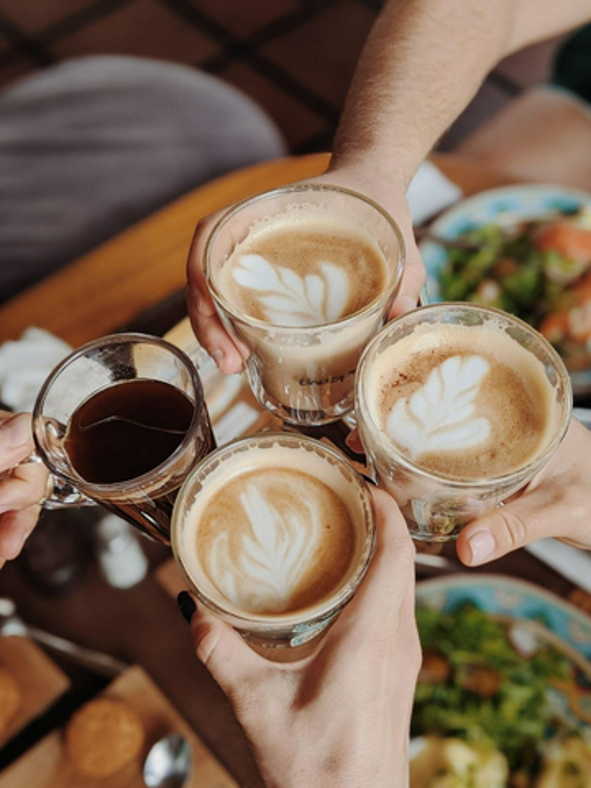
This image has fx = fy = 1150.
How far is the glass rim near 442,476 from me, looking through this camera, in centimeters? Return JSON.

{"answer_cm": 44.4}

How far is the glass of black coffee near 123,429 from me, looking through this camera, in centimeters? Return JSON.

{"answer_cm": 49.6}

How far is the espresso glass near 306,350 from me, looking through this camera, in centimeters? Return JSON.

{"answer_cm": 48.2}

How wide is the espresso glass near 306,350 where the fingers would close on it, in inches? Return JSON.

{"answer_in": 3.0}

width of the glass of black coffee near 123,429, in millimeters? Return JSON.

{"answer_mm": 78}

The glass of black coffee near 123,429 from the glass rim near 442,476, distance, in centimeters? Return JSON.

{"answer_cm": 14.2}

